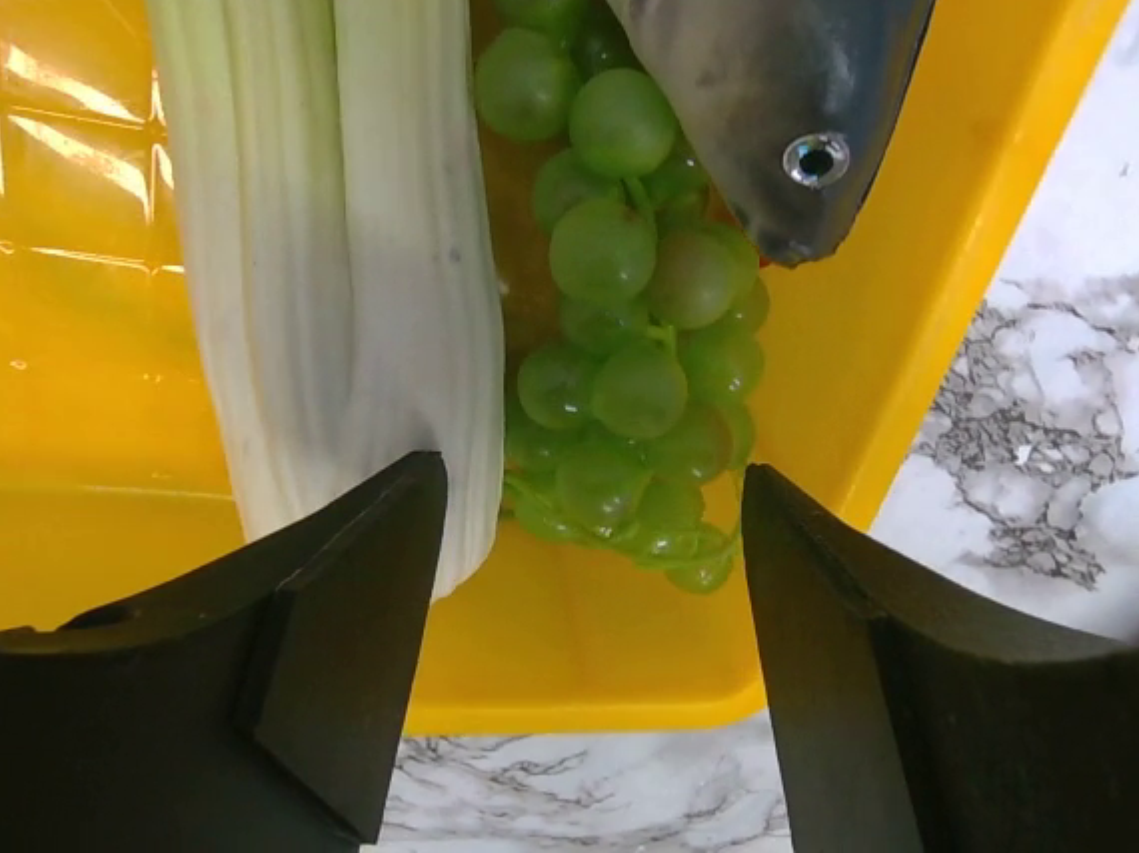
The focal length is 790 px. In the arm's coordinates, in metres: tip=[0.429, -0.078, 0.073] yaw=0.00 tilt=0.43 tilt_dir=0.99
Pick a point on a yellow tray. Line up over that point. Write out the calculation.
Yellow tray: at (102, 492)
Going straight down, the gripper lands at: (578, 457)
Gap right in the picture ≈ -0.107 m
Gap up in the picture ≈ -0.023 m
Picture right, in the arm's axes = (cos(yaw), sin(yaw)) = (cos(0.00), sin(0.00)) = (1.000, 0.000)
Picture up, in the arm's axes = (-sin(yaw), cos(yaw)) = (0.000, 1.000)
Move = gap right × picture right + gap up × picture up = -0.107 × (1.000, 0.000) + (-0.023) × (0.000, 1.000) = (-0.107, -0.023) m
New position = tip + move = (0.429, -0.078) + (-0.107, -0.023) = (0.322, -0.101) m
Length of the move = √((-0.107)² + (-0.023)²) = 0.109 m
Lined up before the move (within 0.02 m)? 0.109 ≥ 0.02, so no
